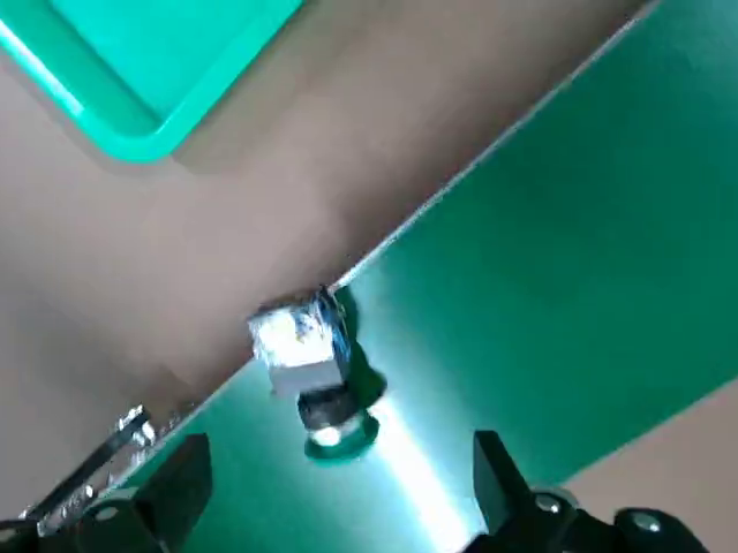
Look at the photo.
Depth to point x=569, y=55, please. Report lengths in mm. Approximately 238mm.
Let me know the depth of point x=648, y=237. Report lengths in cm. Its depth is about 18.9cm.
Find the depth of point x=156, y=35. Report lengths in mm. I'd say 266mm.
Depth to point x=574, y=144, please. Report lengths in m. 0.185m.
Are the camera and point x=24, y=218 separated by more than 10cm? yes
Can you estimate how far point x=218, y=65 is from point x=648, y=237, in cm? Straight line: 22.3cm.
